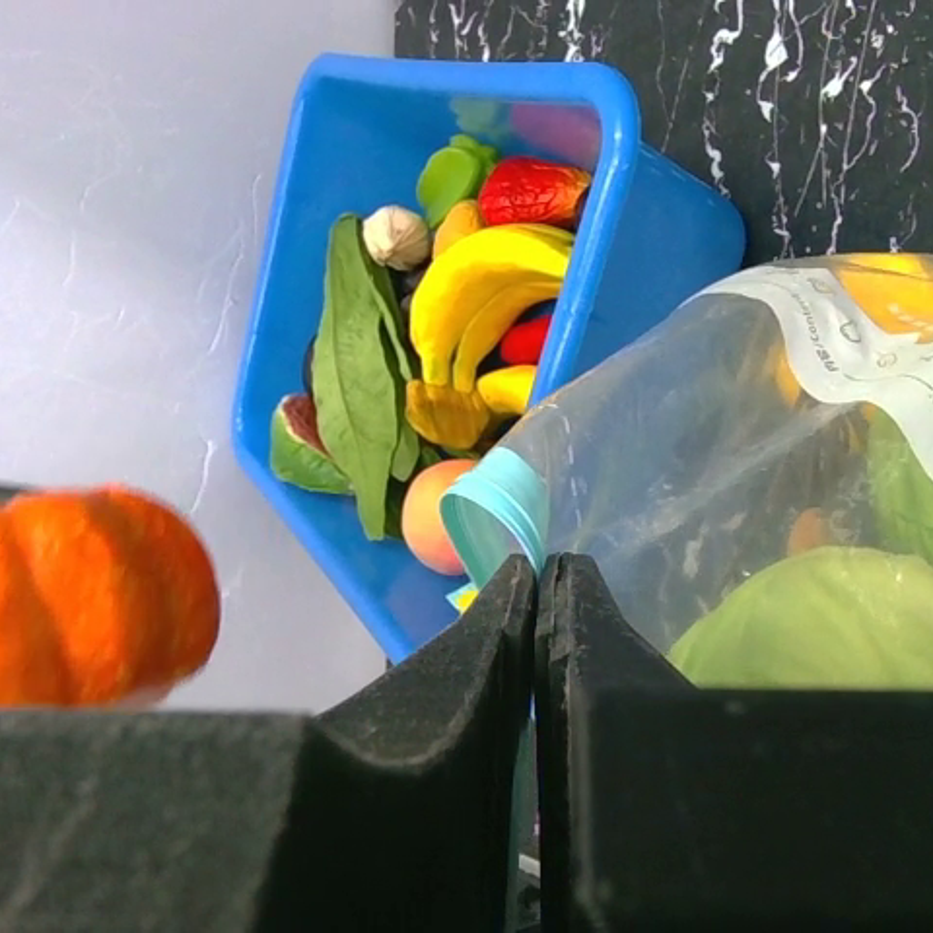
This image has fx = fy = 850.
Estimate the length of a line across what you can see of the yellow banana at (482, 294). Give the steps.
True size: about 6.1 cm
Endpoints: (439, 257), (511, 319)
Apparent size = sqrt((511 - 439)^2 + (319 - 257)^2) = 95 px
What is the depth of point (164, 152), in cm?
66.8
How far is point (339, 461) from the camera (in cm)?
55.8
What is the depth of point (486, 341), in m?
0.552
